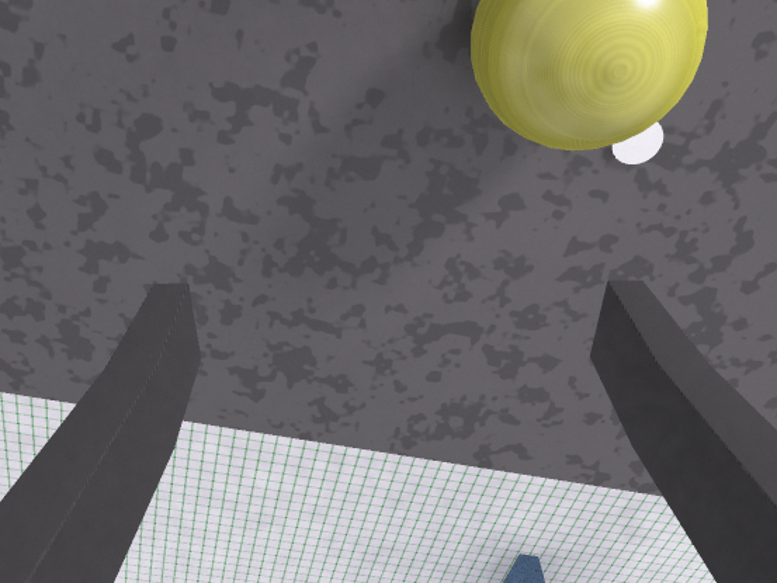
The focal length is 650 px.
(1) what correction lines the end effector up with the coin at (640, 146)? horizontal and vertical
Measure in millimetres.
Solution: Needs 99 millimetres to the right and 4 millimetres up to point at the coin at (640, 146).
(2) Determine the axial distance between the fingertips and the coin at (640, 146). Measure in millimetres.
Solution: 104 millimetres or so.
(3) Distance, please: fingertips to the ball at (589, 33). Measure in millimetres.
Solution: Looks like 89 millimetres.
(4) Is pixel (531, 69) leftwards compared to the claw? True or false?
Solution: false
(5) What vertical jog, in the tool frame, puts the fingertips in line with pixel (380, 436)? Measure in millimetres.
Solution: Just 158 millimetres down.
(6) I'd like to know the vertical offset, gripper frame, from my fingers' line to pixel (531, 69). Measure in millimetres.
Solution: It's 49 millimetres up.
